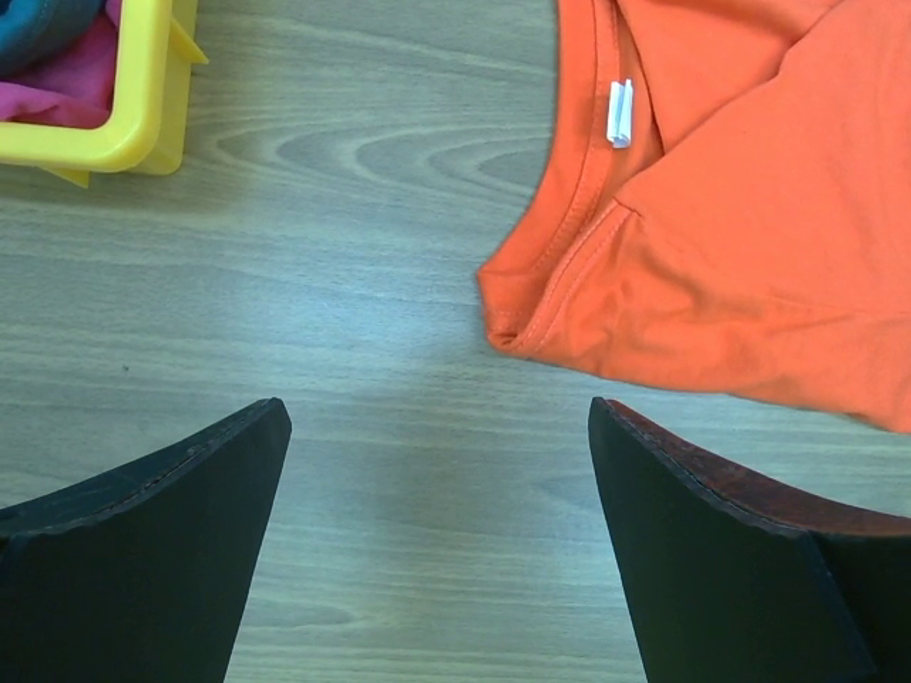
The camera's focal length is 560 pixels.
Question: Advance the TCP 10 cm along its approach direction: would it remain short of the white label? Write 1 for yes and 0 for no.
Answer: 1

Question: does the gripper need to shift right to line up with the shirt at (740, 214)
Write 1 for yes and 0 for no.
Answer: 1

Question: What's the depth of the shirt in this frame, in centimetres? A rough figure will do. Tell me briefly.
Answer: It's 25 cm away.

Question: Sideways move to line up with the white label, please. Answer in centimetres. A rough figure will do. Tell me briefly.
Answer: Roughly 8 cm right for the white label.

